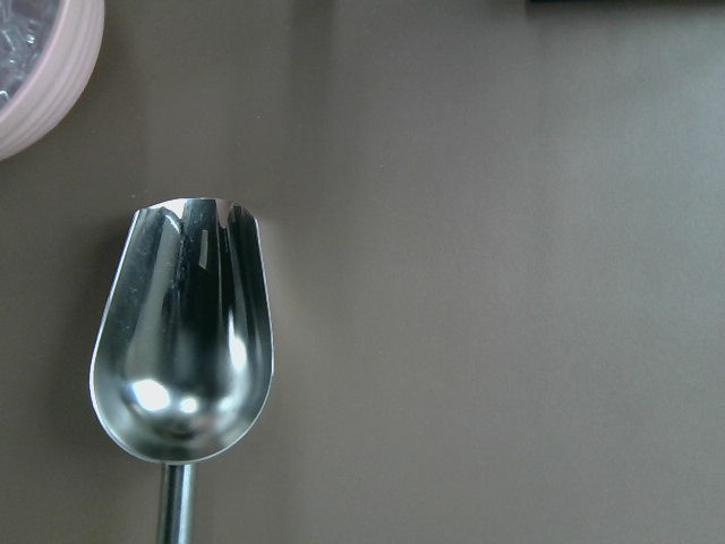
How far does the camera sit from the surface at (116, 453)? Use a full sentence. The depth of the surface at (116, 453) is 32 cm.
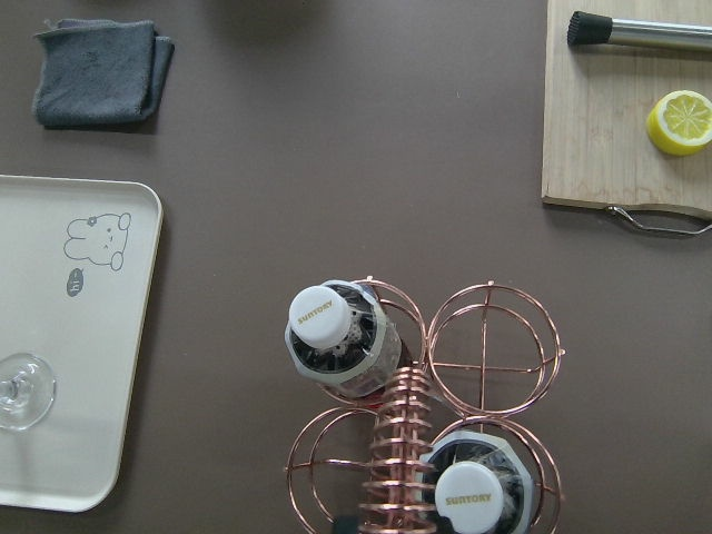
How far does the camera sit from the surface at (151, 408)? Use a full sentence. The depth of the surface at (151, 408) is 47 cm.
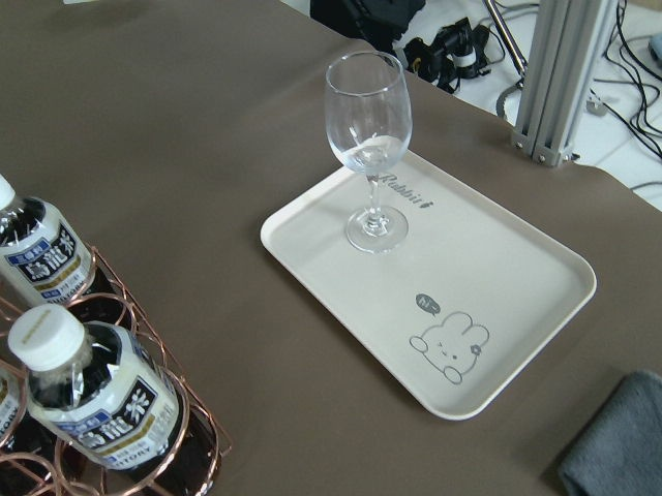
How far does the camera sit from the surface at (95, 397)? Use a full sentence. The depth of the surface at (95, 397) is 27 cm.
